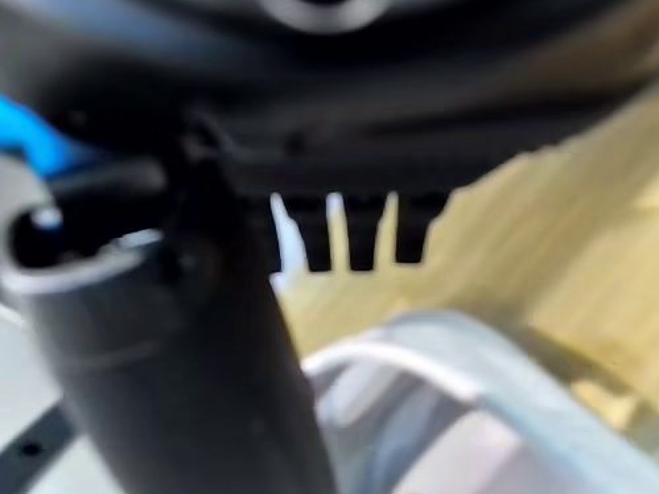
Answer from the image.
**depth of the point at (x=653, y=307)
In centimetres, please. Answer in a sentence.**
The point at (x=653, y=307) has a depth from the camera of 10.9 cm.

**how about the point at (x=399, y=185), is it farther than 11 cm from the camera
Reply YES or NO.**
NO.

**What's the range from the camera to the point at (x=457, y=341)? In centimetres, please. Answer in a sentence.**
The point at (x=457, y=341) lies at roughly 13.0 cm from the camera.

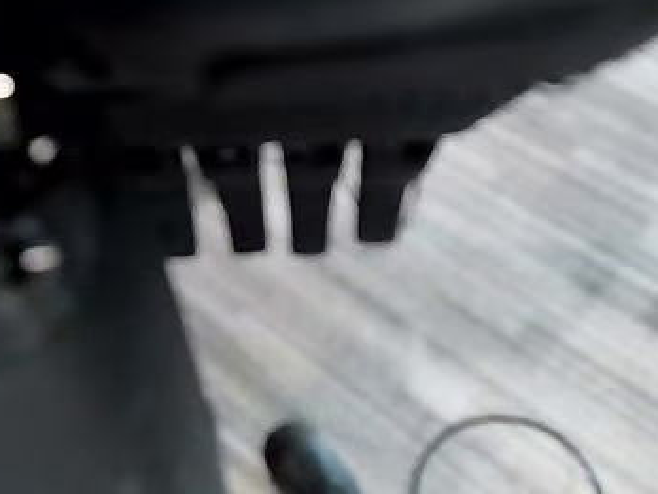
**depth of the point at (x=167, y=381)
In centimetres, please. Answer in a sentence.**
The point at (x=167, y=381) has a depth from the camera of 6.3 cm.

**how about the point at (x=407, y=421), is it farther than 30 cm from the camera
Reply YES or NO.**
YES.

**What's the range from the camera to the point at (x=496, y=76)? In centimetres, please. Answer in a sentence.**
The point at (x=496, y=76) lies at roughly 5.7 cm from the camera.

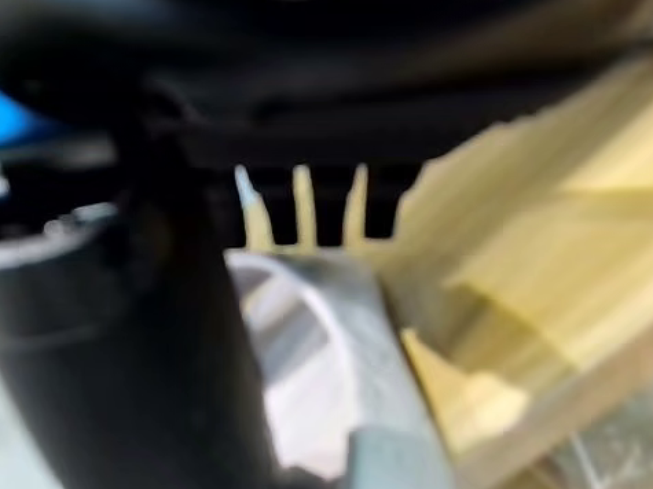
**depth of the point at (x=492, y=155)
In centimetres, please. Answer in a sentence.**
The point at (x=492, y=155) has a depth from the camera of 18.4 cm.

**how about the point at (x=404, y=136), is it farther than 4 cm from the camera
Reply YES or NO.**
YES.

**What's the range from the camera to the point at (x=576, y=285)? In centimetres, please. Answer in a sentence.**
The point at (x=576, y=285) lies at roughly 10.5 cm from the camera.

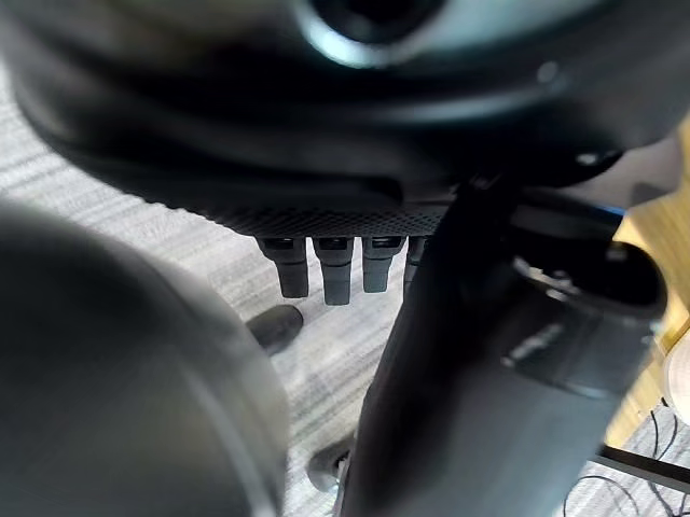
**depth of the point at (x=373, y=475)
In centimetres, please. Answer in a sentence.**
The point at (x=373, y=475) has a depth from the camera of 6.3 cm.

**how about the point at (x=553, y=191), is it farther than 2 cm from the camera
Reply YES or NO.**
YES.

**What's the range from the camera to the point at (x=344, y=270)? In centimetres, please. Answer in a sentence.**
The point at (x=344, y=270) lies at roughly 15.5 cm from the camera.

